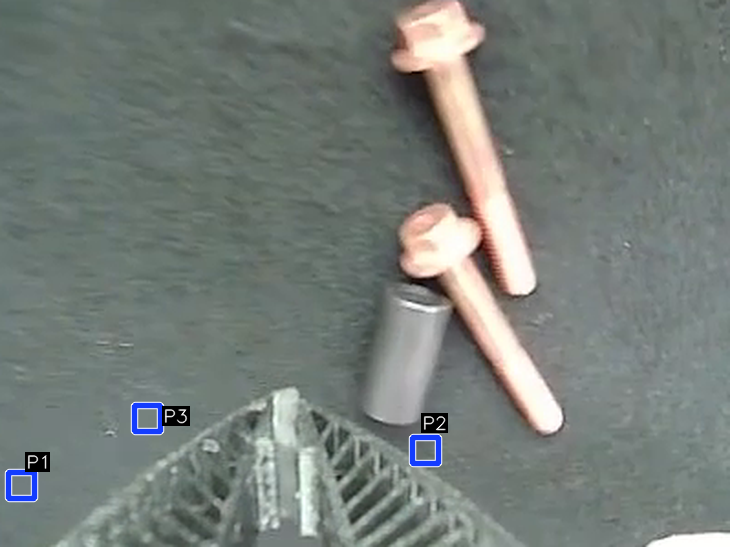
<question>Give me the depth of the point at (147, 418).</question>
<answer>Roughly 8.4 inches</answer>
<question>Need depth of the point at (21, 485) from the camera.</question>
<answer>Roughly 8.5 inches</answer>
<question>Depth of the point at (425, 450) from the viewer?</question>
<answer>Roughly 8.8 inches</answer>
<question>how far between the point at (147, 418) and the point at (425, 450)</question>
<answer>Roughly 2.9 inches</answer>
